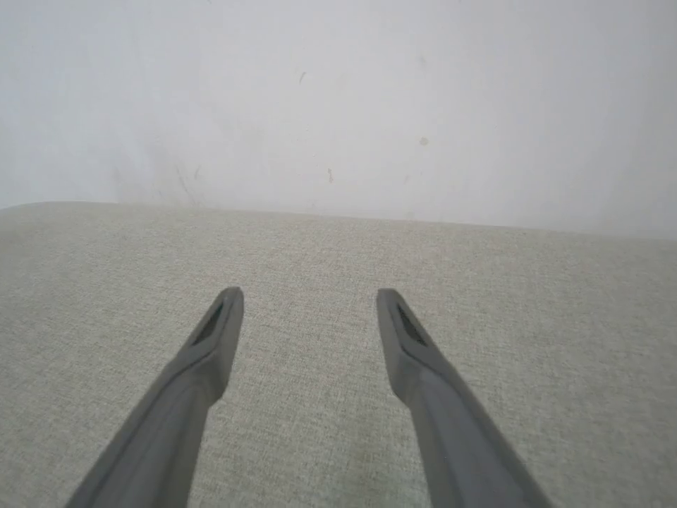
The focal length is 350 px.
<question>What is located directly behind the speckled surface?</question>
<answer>A pale wall</answer>
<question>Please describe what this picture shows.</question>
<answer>Two grey gripper fingers extend over a plain, speckled grey-beige surface, with a pale, lightly marked wall in the background.</answer>
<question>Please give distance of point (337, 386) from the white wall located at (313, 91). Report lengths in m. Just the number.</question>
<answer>0.383</answer>
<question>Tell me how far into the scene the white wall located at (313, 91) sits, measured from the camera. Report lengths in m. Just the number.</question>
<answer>0.438</answer>
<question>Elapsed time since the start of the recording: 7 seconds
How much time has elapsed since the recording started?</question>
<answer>7 seconds</answer>
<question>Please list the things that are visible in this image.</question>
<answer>A pair of gripper fingers, a speckled surface and a wall are visible.</answer>
